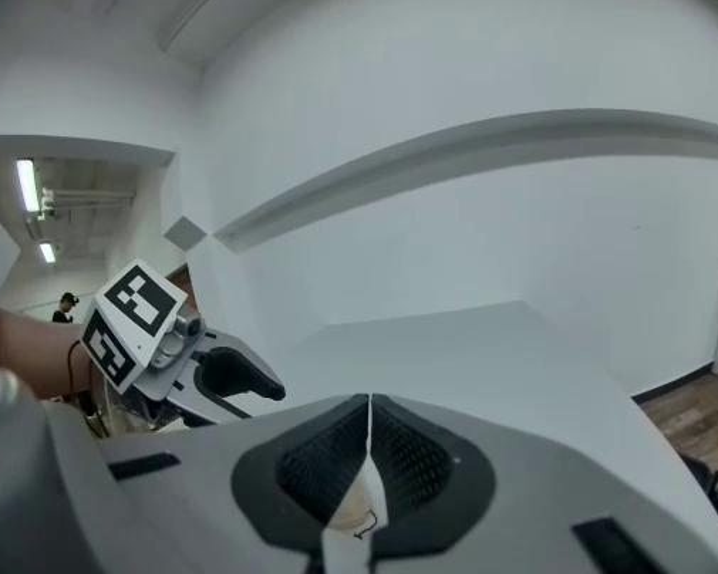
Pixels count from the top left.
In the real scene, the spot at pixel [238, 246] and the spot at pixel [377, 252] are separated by one hundred six centimetres, point to point.
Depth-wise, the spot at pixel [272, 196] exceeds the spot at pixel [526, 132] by thirty-nine centimetres.
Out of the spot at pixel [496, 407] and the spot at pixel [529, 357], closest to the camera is the spot at pixel [496, 407].
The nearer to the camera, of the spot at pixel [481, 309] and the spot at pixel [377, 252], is the spot at pixel [481, 309].
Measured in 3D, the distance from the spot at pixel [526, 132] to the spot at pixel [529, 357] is ninety-five centimetres.
